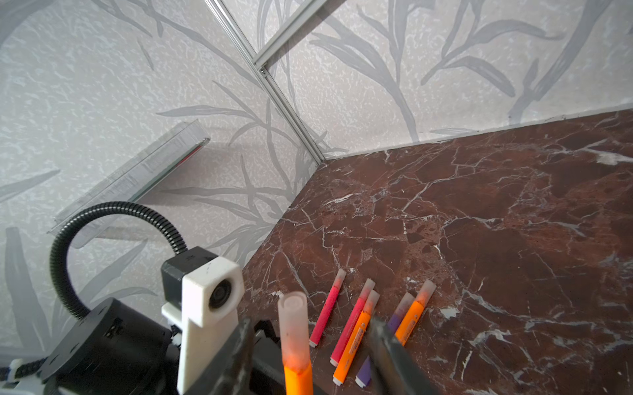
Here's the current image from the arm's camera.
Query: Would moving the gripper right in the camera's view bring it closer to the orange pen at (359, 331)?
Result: Yes.
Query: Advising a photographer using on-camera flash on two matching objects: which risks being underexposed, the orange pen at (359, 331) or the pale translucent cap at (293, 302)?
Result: The orange pen.
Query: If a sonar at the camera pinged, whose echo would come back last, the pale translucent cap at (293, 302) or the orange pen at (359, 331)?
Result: The orange pen.
